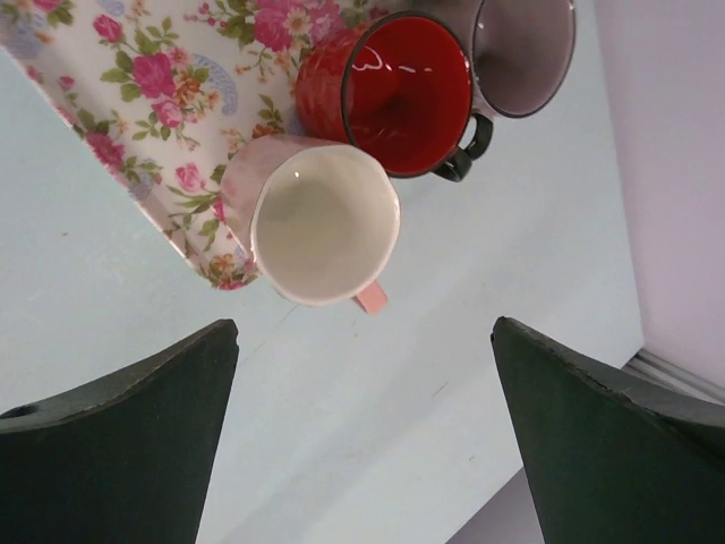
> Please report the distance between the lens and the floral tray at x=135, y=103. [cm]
26.1
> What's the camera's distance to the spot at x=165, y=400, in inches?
3.8
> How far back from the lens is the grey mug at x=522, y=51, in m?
0.302
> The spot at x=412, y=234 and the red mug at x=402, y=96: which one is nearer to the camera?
red mug at x=402, y=96
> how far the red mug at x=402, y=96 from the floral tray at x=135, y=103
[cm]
17.4
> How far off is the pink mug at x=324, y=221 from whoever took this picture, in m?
0.292
